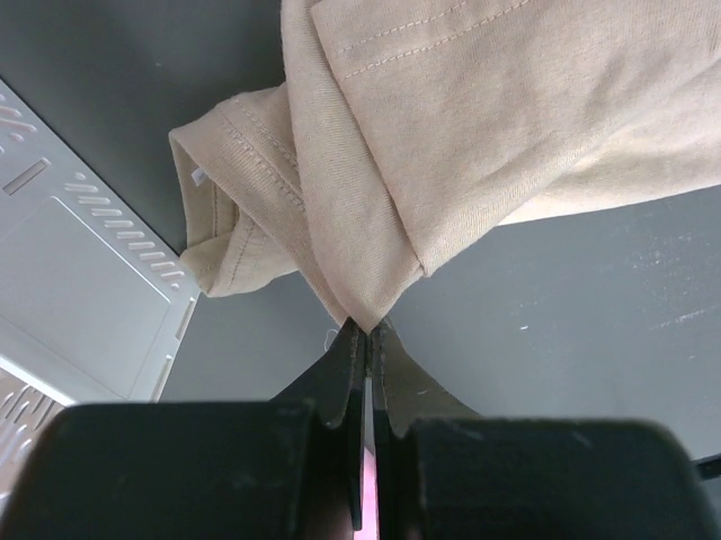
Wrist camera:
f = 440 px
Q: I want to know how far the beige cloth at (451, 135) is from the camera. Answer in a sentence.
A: Along the camera's viewing axis, the beige cloth at (451, 135) is 0.135 m out.
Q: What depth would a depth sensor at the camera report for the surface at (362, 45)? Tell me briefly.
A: The depth of the surface at (362, 45) is 0.131 m.
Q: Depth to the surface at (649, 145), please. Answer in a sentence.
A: Seen from the camera, the surface at (649, 145) lies at a depth of 0.172 m.
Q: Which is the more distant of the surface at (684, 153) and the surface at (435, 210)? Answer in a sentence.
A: Of the surface at (684, 153) and the surface at (435, 210), the one sitting further away is the surface at (684, 153).
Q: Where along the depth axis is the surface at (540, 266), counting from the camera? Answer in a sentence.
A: The camera is separated from the surface at (540, 266) by 0.225 m.
